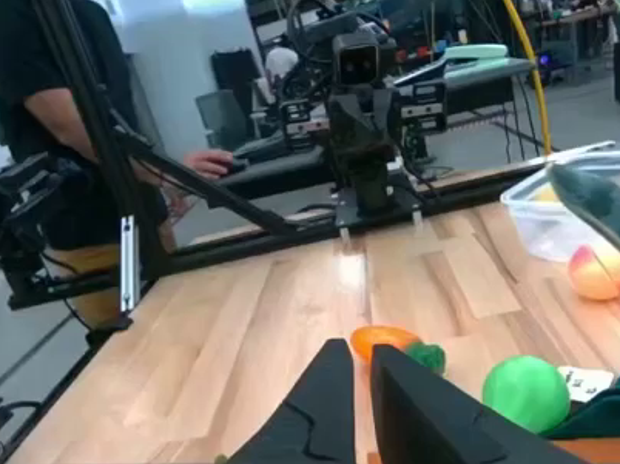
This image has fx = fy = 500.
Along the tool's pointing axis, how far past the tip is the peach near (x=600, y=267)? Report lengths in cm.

About 28.6 centimetres.

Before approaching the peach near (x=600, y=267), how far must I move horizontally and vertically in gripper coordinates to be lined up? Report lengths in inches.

Right 9.1 inches, down 3.1 inches.

